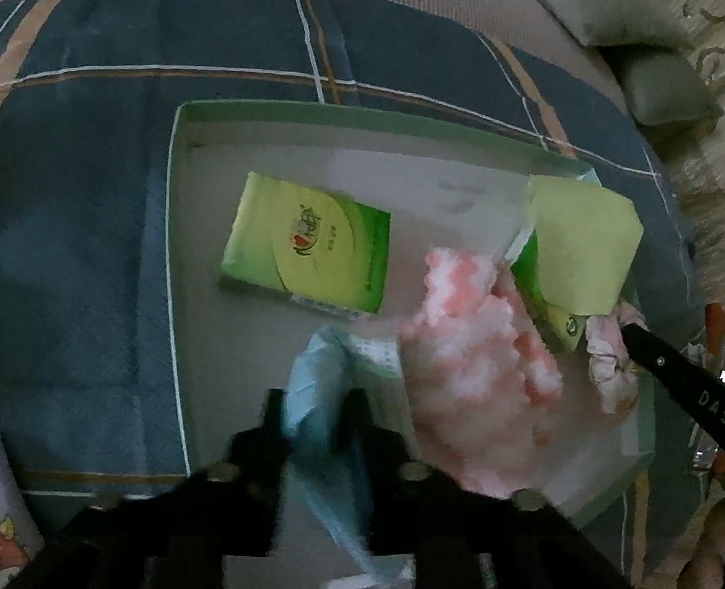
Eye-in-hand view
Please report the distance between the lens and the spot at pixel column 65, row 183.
12.9 centimetres.
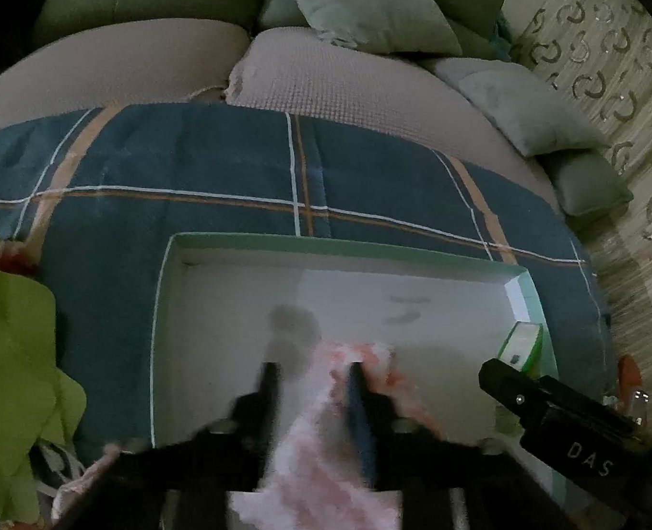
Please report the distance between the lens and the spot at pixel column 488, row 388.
13.2 centimetres.
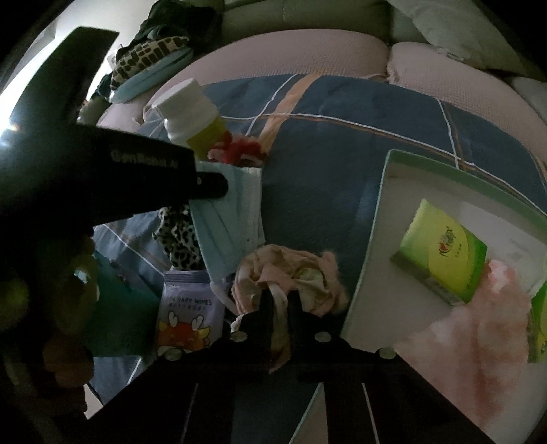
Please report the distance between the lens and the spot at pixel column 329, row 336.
7.9 centimetres.
